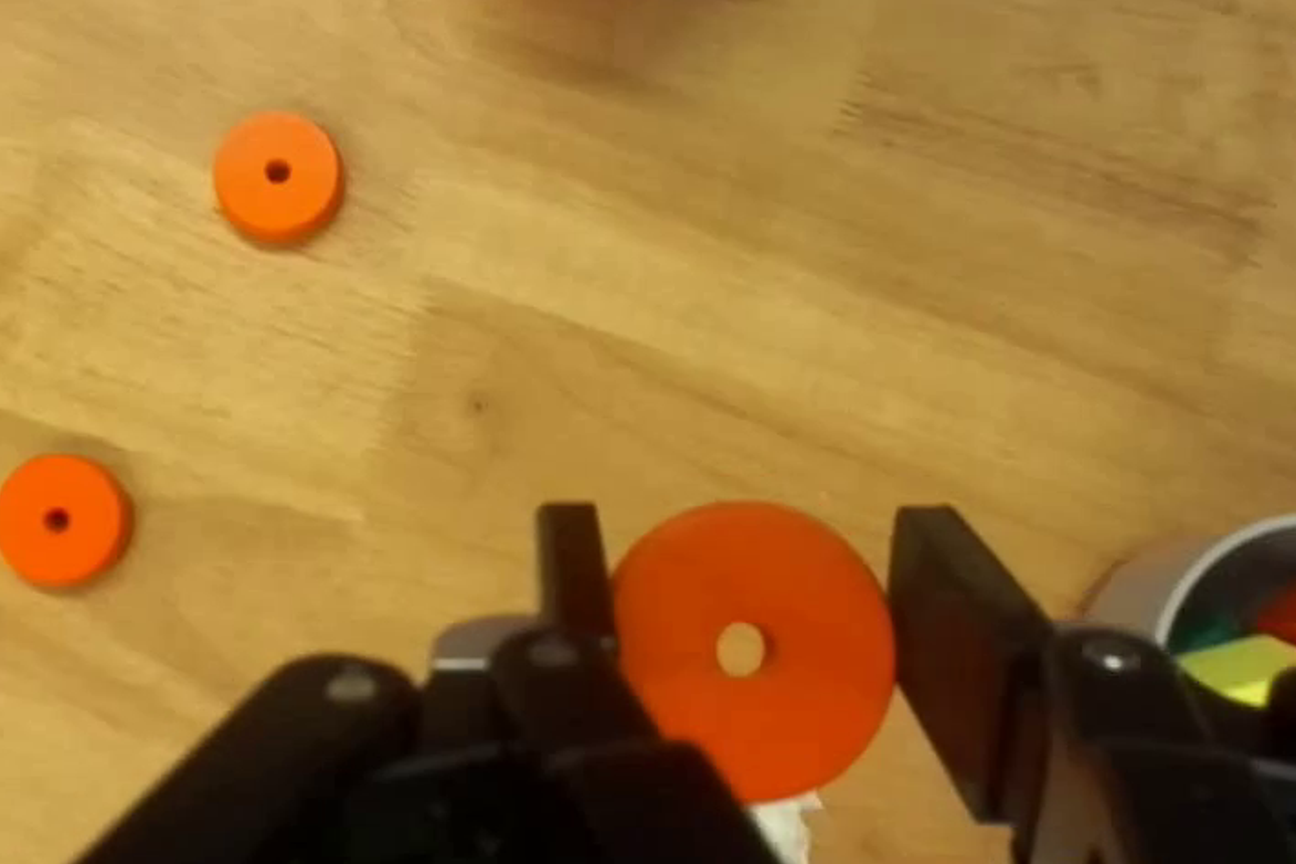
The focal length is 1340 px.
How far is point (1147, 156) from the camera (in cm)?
40.4
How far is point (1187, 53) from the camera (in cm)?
40.7
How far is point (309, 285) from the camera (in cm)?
39.0
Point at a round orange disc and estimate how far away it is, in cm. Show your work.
Position in the image: (63, 512)
Edge pixels: (62, 455), (62, 587)
Span in the image = 587 - 455 = 132 px
True span ≈ 3.7 cm
Depth = focal length * true span / span in the image = 1340 * 3.7 / 132 = 37.6 cm
